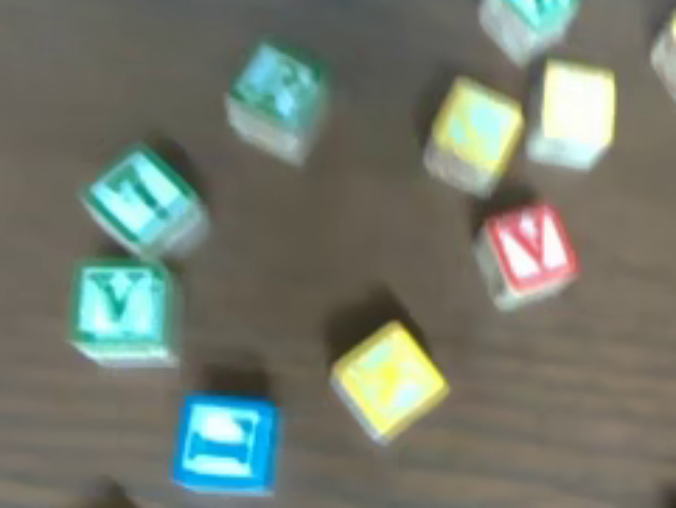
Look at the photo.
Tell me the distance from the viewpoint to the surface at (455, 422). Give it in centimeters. 36.1 cm
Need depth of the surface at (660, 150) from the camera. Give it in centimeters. 40.0 cm
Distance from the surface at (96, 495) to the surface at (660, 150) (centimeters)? 27.2 cm
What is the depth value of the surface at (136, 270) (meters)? 0.343 m
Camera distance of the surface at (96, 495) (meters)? 0.349 m
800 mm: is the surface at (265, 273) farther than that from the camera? No
